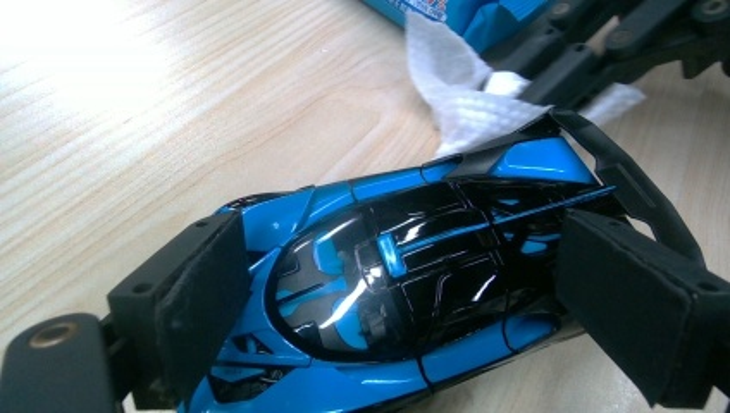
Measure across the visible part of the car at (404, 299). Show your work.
Real size ≈ 6.3 cm
Endpoints: (372, 176), (429, 392)
Size in pixels = √((429 - 372)² + (392 - 176)²) = 223 px
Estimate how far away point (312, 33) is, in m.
0.19
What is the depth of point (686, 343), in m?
0.06
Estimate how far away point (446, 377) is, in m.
0.09
